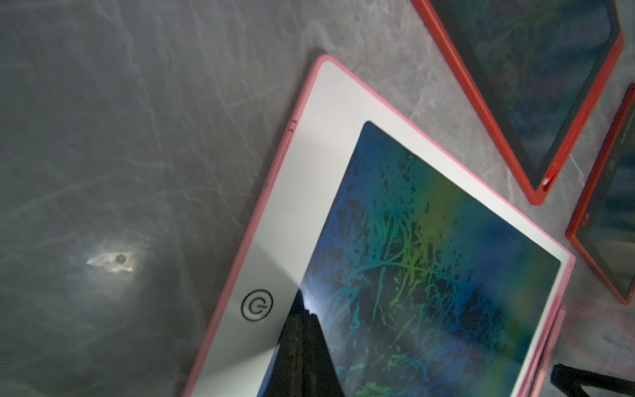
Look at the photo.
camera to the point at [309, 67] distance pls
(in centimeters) Around 8.6 cm.
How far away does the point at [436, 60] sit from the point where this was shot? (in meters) 0.108 m or so.
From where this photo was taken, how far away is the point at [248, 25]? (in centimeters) Around 7.6 cm.
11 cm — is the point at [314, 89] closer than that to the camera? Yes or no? yes
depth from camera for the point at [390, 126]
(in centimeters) About 10.0 cm from the camera.
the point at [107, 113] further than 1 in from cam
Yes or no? yes
